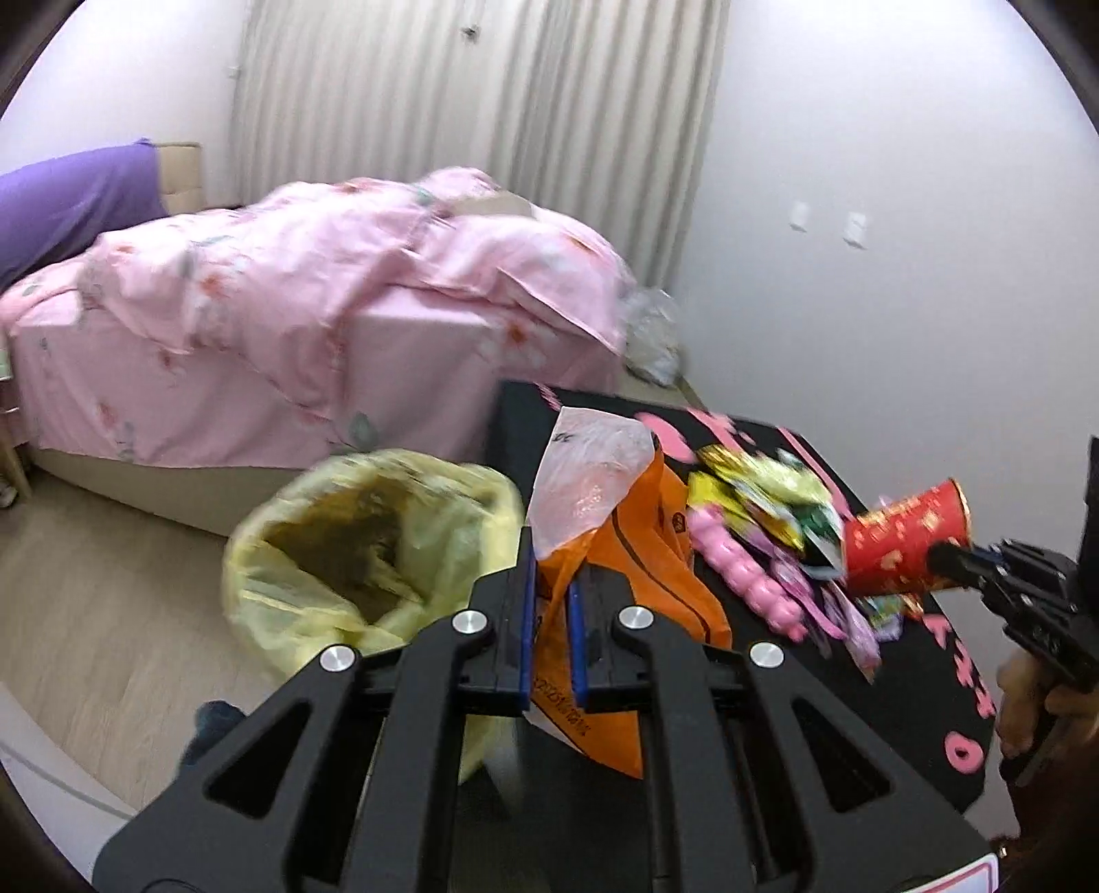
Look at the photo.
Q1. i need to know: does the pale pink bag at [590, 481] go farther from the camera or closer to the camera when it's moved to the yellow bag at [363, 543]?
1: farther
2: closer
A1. 1

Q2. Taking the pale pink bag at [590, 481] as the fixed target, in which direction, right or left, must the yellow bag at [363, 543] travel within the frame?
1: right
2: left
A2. 1

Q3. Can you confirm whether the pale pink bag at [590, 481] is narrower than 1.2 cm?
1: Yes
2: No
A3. 2

